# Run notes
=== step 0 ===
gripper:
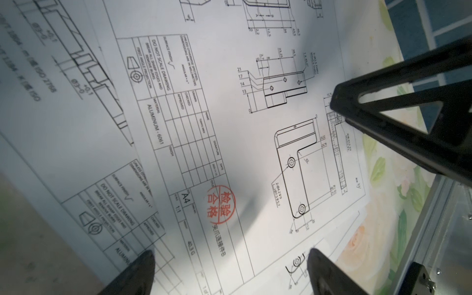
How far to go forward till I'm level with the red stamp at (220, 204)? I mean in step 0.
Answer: 3 centimetres
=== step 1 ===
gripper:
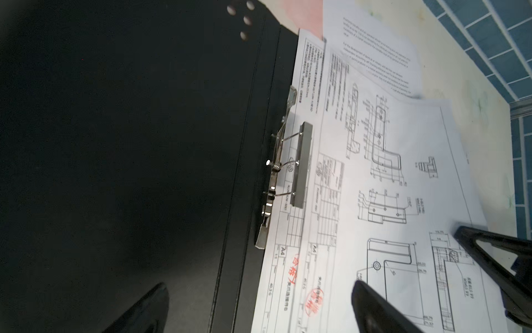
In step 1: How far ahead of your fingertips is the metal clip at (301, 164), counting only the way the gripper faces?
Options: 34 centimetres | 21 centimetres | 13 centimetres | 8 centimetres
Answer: 8 centimetres
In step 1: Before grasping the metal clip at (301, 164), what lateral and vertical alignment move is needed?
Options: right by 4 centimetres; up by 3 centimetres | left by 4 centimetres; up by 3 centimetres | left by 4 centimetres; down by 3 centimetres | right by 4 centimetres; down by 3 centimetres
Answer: right by 4 centimetres; up by 3 centimetres
